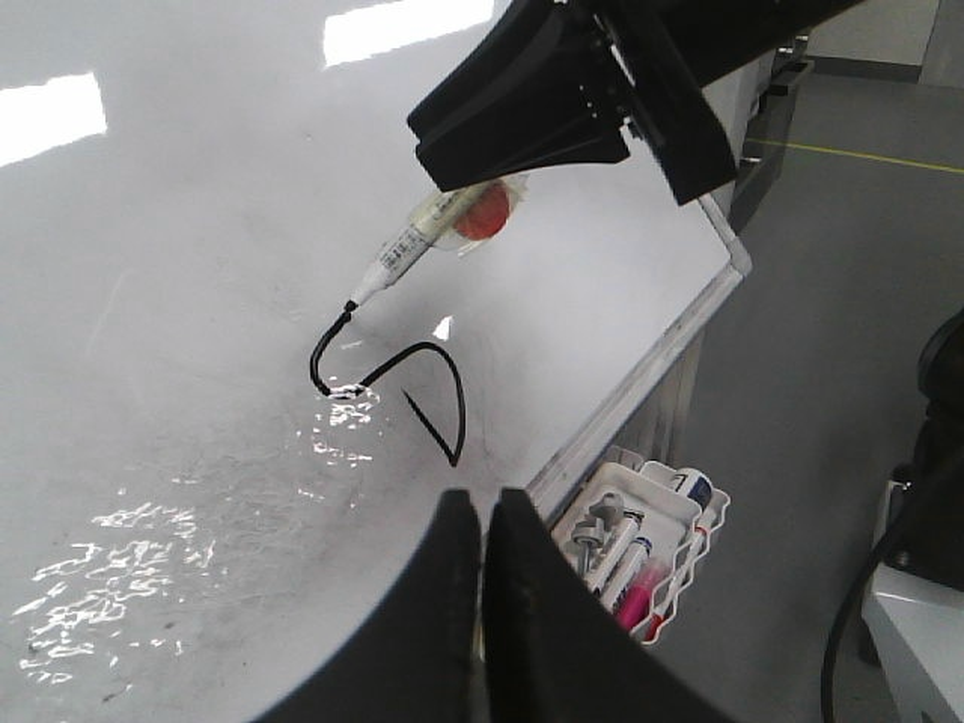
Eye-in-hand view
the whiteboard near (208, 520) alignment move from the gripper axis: left by 9.6 cm, down by 8.5 cm
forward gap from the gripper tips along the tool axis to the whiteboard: 13.0 cm
